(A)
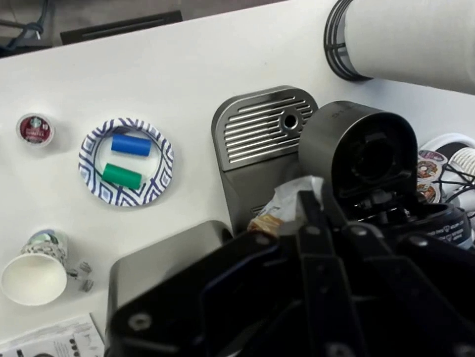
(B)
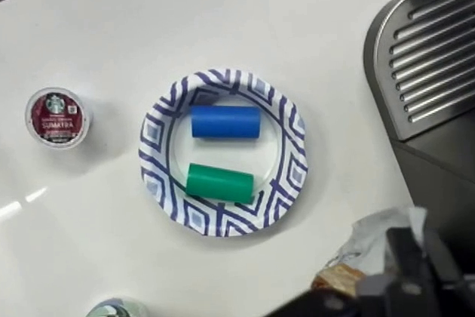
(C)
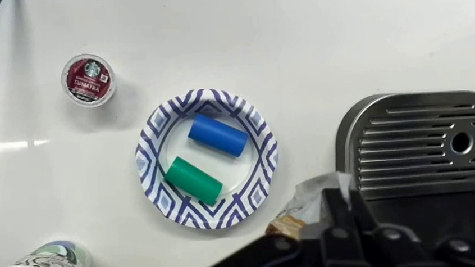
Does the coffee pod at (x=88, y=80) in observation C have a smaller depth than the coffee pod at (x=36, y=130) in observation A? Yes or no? yes
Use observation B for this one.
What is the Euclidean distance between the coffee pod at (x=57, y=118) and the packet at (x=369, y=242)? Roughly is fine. 37 centimetres
